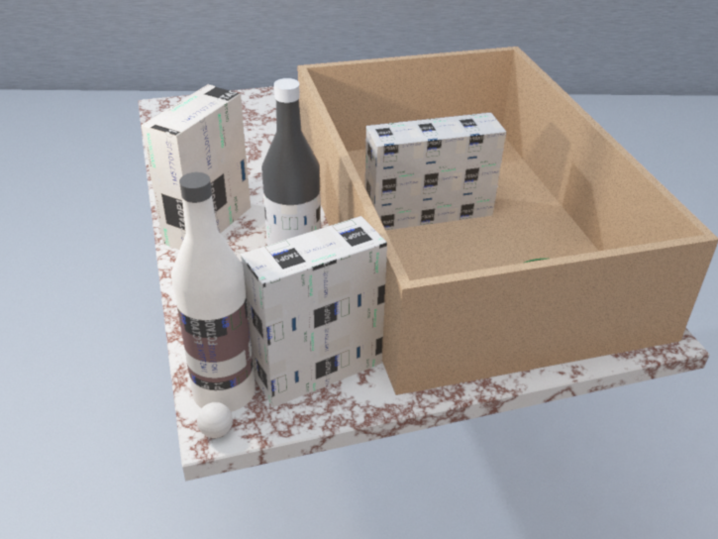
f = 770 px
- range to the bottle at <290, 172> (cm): 96.9
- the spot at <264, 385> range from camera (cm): 92.3
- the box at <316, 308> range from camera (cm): 86.3
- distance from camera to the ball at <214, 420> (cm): 86.1
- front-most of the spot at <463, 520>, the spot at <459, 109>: spot at <459, 109>
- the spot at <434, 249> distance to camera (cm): 117.0
